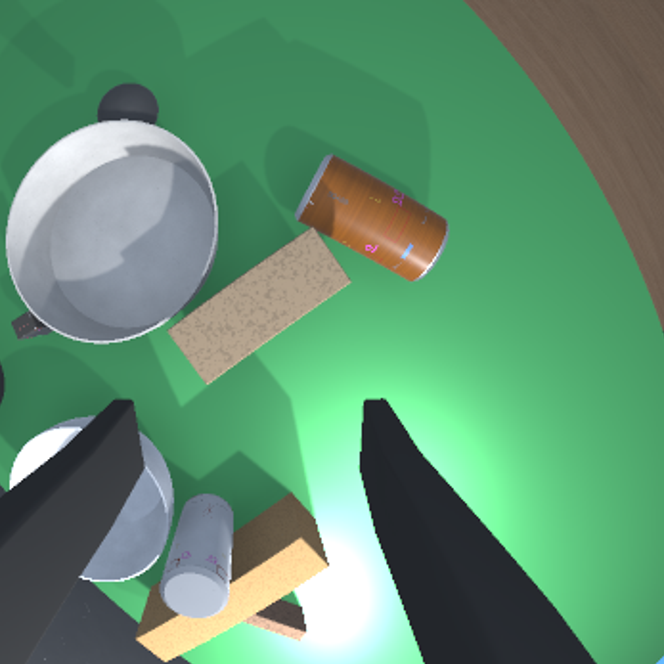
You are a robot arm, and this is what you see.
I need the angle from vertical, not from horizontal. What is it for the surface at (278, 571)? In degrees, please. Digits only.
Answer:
90
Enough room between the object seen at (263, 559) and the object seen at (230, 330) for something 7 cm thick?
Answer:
yes
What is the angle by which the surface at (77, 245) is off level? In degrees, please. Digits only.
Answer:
0
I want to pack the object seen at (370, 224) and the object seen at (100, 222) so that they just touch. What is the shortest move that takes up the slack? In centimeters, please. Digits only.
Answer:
6
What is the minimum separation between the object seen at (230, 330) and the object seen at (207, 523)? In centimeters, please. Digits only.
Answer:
13
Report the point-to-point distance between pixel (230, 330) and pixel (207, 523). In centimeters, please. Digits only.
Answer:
17
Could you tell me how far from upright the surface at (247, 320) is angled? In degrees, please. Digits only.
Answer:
90
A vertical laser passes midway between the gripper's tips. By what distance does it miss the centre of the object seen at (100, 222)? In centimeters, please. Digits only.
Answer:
15
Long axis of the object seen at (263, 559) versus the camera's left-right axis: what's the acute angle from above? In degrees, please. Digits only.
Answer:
37
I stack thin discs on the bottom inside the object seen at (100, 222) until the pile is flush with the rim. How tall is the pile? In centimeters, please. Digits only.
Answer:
7
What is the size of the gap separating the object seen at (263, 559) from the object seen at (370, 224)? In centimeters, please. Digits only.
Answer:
23
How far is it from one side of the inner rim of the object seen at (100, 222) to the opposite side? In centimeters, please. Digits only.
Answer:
17
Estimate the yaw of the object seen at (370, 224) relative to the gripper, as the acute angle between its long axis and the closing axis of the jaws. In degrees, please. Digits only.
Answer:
27
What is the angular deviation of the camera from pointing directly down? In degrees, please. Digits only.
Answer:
11
